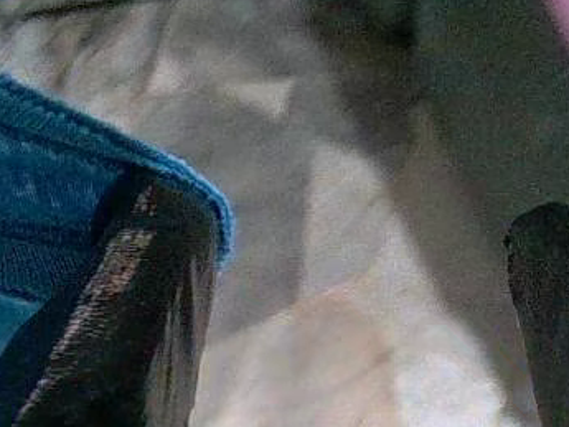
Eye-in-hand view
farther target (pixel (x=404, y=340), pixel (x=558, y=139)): pixel (x=404, y=340)
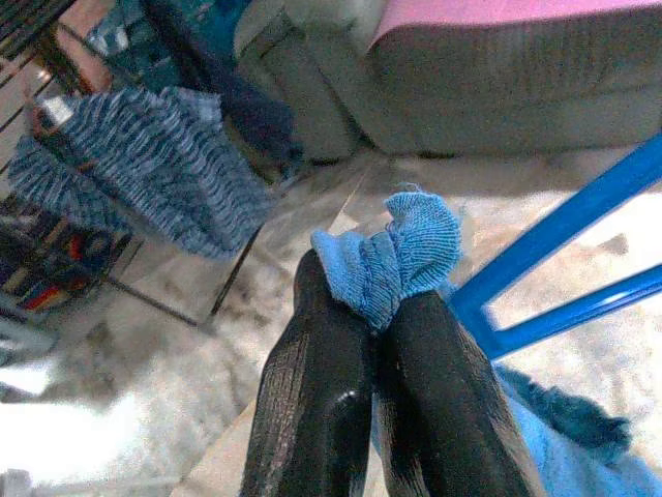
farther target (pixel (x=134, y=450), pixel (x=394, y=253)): pixel (x=134, y=450)
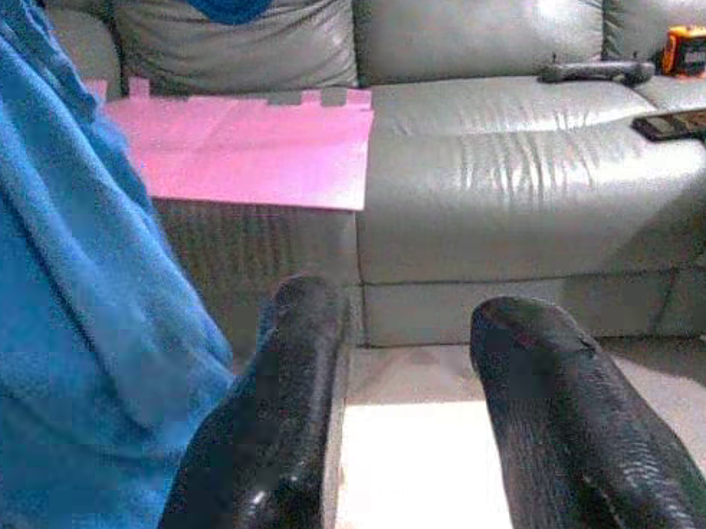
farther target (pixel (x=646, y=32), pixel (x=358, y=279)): pixel (x=646, y=32)
